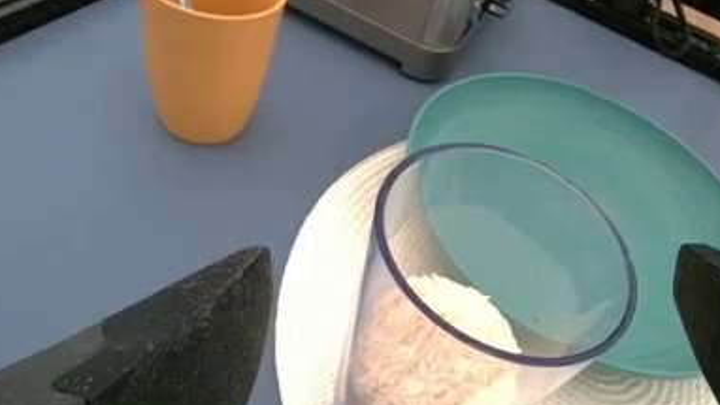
Q1. Compute the norm of the vector from the point at x=470, y=16 to the point at x=636, y=238.
A. 10.7 centimeters
B. 85.6 centimeters
C. 21.5 centimeters
D. 42.9 centimeters
A1. C

Q2. Depth estimate for the point at x=244, y=138, please.
A. 27.1 centimeters
B. 61.7 centimeters
C. 40.9 centimeters
D. 93.0 centimeters
A2. C

Q3. For this image, determine the depth of the point at x=470, y=16.
A. 22.8 centimeters
B. 47.9 centimeters
C. 10.8 centimeters
D. 100.9 centimeters
A3. B

Q4. Measure how far the point at x=391, y=396 and the point at x=426, y=324 are from each other.
A. 2.6 centimeters
B. 23.7 centimeters
C. 11.3 centimeters
D. 5.4 centimeters
A4. D

Q5. What's the camera's distance to the point at x=212, y=298?
A. 5.8 centimeters
B. 8.7 centimeters
C. 2.6 centimeters
D. 3.9 centimeters
A5. B

Q6. Of the point at x=636, y=238 and the point at x=391, y=396, which lies nearer to the camera?
A. the point at x=636, y=238
B. the point at x=391, y=396
A6. B

Q7. what depth is the point at x=426, y=324 at
A. 16.5 centimeters
B. 8.2 centimeters
A7. A

Q8. is the point at x=38, y=81 further away than 20 centimeters from cam
A. No
B. Yes
A8. B

